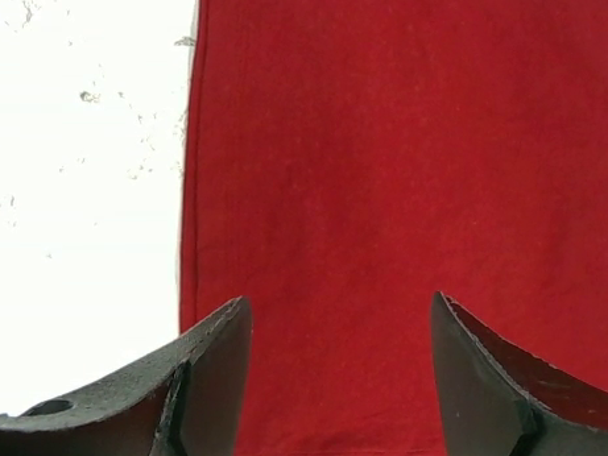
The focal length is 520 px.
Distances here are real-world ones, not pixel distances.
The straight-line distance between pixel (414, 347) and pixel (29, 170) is 25.1 centimeters.
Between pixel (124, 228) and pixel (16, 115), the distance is 8.0 centimeters.
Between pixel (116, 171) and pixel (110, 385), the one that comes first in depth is pixel (110, 385).
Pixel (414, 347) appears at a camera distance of 33.8 centimeters.
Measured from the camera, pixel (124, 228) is 29.8 centimeters away.
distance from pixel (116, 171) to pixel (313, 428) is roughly 19.3 centimeters
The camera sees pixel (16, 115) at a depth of 28.6 centimeters.
